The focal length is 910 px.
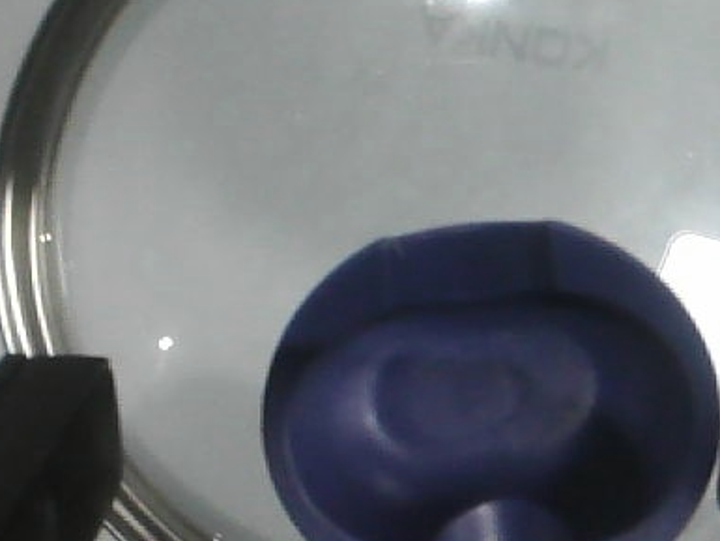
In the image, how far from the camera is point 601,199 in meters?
0.17

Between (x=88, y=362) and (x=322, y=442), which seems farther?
(x=322, y=442)

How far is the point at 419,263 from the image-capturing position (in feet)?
0.38

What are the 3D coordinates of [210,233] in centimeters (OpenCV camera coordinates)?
(-2.9, -0.7, 18.2)

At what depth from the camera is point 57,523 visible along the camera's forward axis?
0.09m

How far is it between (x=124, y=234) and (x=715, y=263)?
0.380 feet

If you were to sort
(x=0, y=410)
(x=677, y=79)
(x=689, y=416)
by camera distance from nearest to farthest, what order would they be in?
1. (x=0, y=410)
2. (x=689, y=416)
3. (x=677, y=79)

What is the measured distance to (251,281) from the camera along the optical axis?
0.18 m

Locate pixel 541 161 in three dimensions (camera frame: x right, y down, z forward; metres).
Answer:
(0.035, -0.021, 0.173)

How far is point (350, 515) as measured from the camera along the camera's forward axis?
4.99 inches

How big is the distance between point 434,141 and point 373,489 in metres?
0.07

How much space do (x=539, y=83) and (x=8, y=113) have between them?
0.10 meters

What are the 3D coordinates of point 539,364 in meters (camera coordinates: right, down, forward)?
(0.024, 0.012, 0.120)

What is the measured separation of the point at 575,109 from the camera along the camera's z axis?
0.17m

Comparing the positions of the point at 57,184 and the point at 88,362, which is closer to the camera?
the point at 88,362

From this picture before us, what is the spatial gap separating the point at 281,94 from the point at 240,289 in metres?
0.04

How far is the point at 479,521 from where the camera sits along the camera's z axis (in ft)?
0.41

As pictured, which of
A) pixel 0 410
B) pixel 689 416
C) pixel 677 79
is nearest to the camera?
pixel 0 410

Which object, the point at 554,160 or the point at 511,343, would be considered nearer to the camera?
the point at 511,343

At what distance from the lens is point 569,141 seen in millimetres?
171

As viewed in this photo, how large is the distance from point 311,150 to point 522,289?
0.232 feet

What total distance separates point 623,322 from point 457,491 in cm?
3.3

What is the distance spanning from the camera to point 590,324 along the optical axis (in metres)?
0.12
